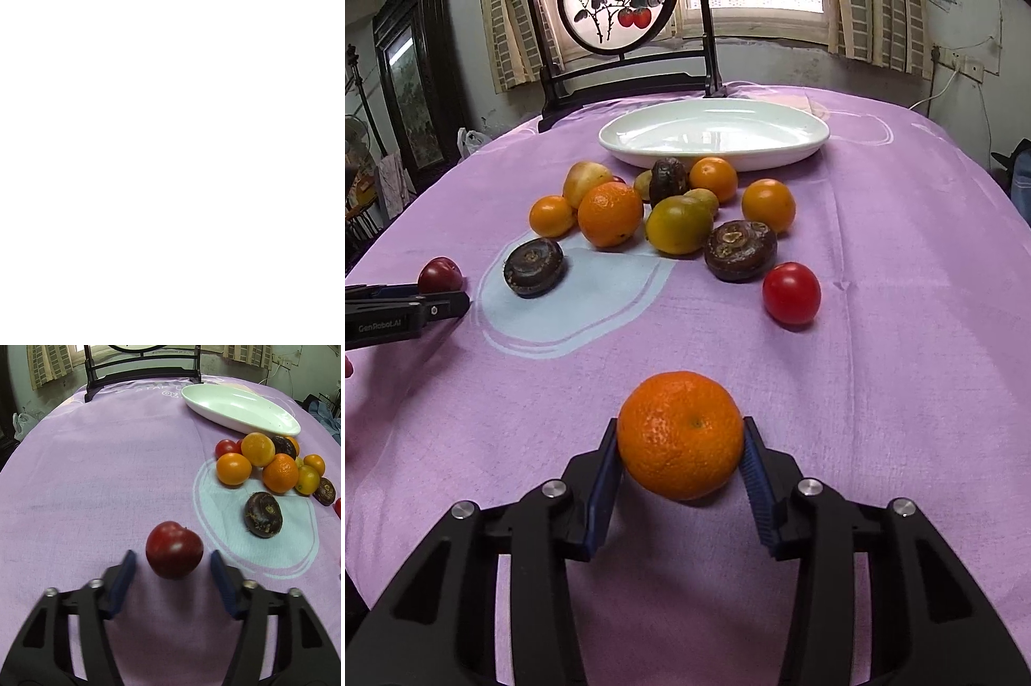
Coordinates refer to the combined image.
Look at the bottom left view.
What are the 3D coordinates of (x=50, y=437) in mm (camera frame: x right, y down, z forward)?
(-239, -151, 224)

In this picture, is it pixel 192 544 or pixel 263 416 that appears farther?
pixel 263 416

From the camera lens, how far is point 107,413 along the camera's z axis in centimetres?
25.8

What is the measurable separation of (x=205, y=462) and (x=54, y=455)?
0.759ft

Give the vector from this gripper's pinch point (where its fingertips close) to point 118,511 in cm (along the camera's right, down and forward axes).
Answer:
(-5.0, -3.5, 1.4)

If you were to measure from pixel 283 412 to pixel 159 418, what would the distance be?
29.5 cm

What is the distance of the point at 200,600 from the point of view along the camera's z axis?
0.105 m

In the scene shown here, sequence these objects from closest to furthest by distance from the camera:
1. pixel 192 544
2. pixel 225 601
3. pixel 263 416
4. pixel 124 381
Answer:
1. pixel 225 601
2. pixel 192 544
3. pixel 263 416
4. pixel 124 381

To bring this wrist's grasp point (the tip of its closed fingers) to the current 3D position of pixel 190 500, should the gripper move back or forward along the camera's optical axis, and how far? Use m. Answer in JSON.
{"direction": "forward", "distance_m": 0.020}

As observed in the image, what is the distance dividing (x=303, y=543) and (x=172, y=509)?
14.2cm

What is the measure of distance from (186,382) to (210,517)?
0.474 meters

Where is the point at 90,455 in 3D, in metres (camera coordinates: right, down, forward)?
(-0.108, -0.081, 0.189)

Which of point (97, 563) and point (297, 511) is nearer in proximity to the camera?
point (97, 563)

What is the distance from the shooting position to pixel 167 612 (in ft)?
0.329

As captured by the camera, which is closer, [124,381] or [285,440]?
[285,440]

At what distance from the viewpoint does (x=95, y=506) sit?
148 millimetres

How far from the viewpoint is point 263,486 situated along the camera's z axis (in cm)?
16.3

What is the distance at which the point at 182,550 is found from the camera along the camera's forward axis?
9.3 cm

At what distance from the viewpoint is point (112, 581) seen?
79mm

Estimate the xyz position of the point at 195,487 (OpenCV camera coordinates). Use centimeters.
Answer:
(2.5, -2.8, 15.9)

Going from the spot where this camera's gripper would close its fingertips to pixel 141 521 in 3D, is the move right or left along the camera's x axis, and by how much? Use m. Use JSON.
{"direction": "left", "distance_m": 0.027}

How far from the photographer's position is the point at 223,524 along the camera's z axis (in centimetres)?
13.7

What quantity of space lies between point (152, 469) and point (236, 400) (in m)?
0.318

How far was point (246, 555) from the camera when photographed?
122 millimetres

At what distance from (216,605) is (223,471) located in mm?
120

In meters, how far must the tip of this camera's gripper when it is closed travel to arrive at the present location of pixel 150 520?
0.034

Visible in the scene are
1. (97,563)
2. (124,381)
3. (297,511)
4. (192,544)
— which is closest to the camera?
(192,544)
